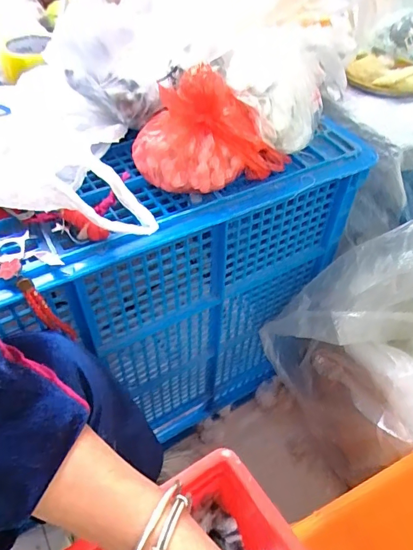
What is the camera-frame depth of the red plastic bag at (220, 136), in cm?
46.2
